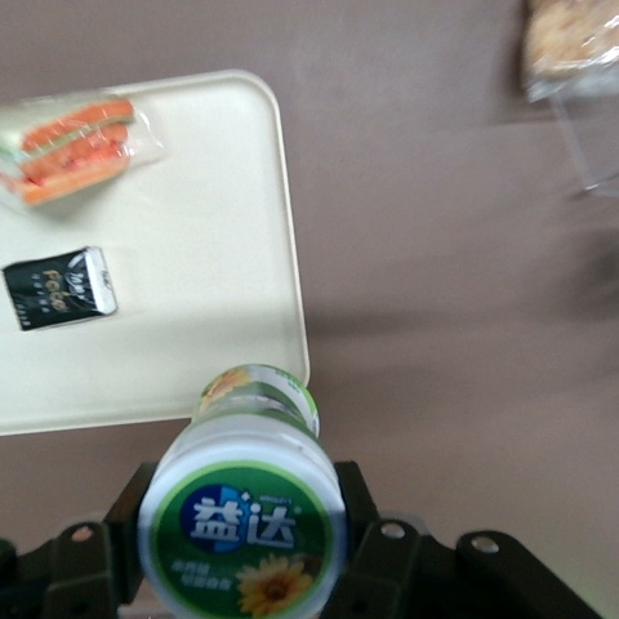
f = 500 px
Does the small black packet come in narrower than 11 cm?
Yep
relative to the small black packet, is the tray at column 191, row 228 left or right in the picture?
Right
